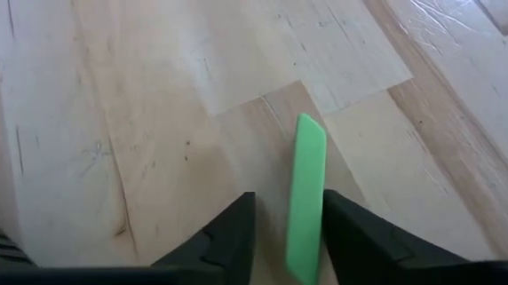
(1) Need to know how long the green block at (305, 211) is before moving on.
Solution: Roughly 58mm.
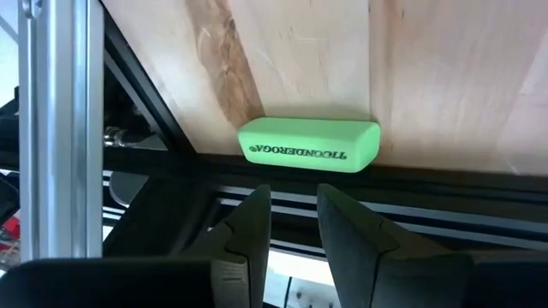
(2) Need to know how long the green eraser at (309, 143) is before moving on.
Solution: Roughly 61mm.
